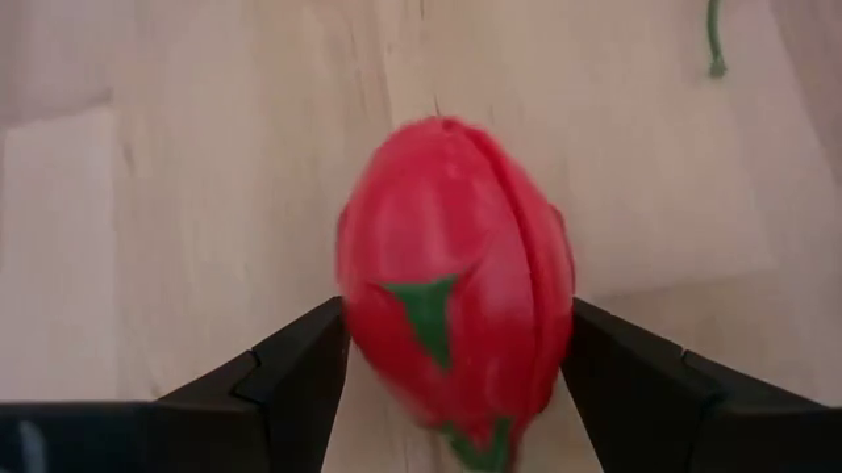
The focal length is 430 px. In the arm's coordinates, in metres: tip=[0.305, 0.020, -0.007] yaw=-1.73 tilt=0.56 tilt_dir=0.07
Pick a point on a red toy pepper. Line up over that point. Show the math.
Red toy pepper: at (455, 284)
Where the gripper would land: (461, 312)
Error right in the picture ≈ 0.000 m
Error up in the picture ≈ 0.004 m
Picture right, in the arm's axes = (cos(yaw), sin(yaw)) = (cos(-1.73), sin(-1.73)) = (-0.159, -0.987)
Picture up, in the arm's axes = (-sin(yaw), cos(yaw)) = (0.987, -0.159)
Move = error right × picture right + error up × picture up = 0.000 × (-0.159, -0.987) + 0.004 × (0.987, -0.159) = (0.004, -0.001) m
Goal = tip + move = (0.305, 0.020) + (0.004, -0.001) = (0.309, 0.019) m
Length of the move = √(0.004² + (-0.001)²) = 0.004 m
Lined up before moving (within 0.02 m)? 0.004 < 0.02, so yes
